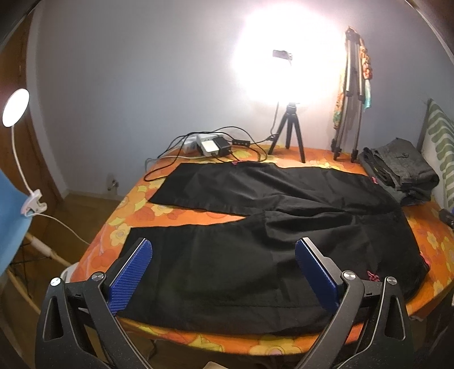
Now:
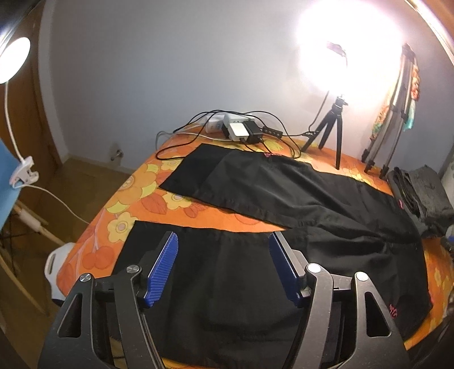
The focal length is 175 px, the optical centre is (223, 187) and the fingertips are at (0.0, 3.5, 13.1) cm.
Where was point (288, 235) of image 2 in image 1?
[248, 220]
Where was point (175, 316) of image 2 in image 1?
[161, 290]
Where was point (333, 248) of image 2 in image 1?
[292, 226]
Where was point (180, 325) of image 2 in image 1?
[164, 297]
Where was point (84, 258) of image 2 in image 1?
[92, 261]
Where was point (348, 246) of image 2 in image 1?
[307, 222]
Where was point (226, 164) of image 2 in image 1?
[199, 176]
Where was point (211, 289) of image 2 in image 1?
[188, 269]
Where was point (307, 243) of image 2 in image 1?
[264, 224]
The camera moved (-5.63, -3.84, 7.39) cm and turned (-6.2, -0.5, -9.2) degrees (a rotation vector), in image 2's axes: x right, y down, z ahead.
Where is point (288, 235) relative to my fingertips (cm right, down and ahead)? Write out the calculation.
In image 1: (248, 220)
Lens distortion: too large to triangulate
Depth ≈ 24.5 cm
Right of the camera ≈ 9.8 cm
Down from the camera ≈ 7.3 cm
Offset = (right, down, depth) - fingertips = (9.8, 7.3, 24.5) - (0.0, 3.5, 13.1) = (9.8, 3.8, 11.4) cm
Between the fingers? no
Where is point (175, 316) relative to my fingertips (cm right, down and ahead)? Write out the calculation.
In image 1: (161, 290)
Lens distortion: too large to triangulate
Depth ≈ 16.0 cm
Right of the camera ≈ -5.7 cm
Down from the camera ≈ 15.4 cm
Offset = (right, down, depth) - fingertips = (-5.7, 15.4, 16.0) - (0.0, 3.5, 13.1) = (-5.7, 11.9, 2.9) cm
Between the fingers? no
